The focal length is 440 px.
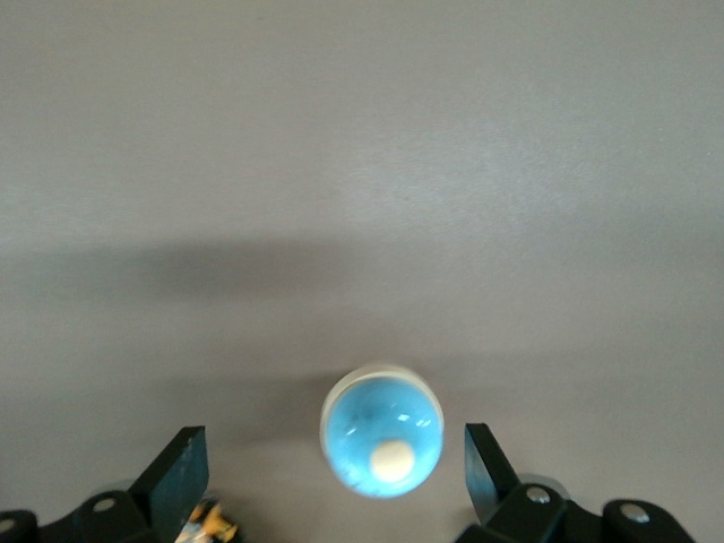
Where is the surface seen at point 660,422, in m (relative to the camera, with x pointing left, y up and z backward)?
(-0.167, -0.084, -0.245)

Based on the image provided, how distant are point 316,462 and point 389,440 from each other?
0.06m

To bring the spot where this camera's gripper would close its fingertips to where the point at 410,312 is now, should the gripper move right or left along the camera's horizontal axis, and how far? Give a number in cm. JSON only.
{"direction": "right", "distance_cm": 3.5}

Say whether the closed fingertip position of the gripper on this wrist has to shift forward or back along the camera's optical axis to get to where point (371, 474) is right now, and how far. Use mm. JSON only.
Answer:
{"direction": "forward", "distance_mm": 37}

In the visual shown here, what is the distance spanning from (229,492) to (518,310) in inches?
7.39

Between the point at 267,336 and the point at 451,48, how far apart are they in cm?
17.6

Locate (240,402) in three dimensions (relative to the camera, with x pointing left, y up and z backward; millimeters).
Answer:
(67, -70, -235)

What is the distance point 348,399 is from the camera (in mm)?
212

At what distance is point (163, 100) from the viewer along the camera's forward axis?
21.7cm

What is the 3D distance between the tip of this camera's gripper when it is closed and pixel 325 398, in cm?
7.5

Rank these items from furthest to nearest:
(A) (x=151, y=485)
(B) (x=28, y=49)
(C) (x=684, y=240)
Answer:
(C) (x=684, y=240), (B) (x=28, y=49), (A) (x=151, y=485)

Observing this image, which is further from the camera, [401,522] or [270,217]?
[401,522]

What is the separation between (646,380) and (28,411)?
1.105 feet

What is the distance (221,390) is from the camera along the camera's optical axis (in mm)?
234

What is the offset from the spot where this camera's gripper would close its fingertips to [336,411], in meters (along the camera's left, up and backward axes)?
(0.003, -0.007, -0.047)

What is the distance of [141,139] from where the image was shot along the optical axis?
21.9cm

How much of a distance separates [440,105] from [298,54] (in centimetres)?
7.6

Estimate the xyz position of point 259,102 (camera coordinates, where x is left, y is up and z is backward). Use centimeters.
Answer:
(5.3, 8.6, -21.9)

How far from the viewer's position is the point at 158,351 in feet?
0.76

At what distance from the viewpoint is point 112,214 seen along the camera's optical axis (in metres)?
0.22

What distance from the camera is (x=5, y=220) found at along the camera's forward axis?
0.22 m

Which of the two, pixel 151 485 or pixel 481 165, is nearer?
pixel 151 485

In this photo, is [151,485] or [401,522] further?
[401,522]

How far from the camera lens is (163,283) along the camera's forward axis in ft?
0.74

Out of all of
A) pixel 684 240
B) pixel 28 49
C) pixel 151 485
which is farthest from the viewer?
pixel 684 240

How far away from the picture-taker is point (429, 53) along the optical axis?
0.22 metres
